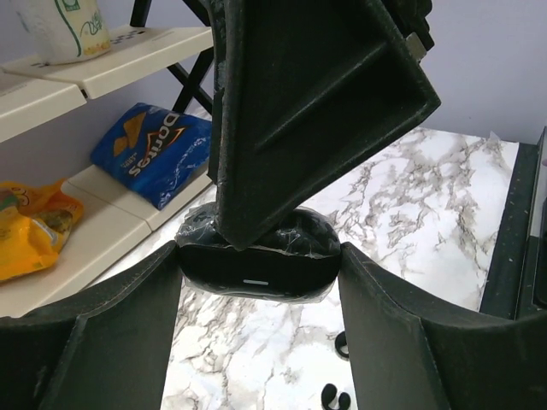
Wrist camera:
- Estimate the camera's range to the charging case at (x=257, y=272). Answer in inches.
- ~5.1 in.
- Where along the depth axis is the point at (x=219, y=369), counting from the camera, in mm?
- ~343 mm.
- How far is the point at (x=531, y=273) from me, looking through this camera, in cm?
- ~38.4 cm.
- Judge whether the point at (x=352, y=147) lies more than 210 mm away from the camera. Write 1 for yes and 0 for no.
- 0
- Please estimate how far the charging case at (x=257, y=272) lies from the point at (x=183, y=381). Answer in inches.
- ~10.7 in.
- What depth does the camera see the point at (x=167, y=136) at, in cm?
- ~57.8 cm.
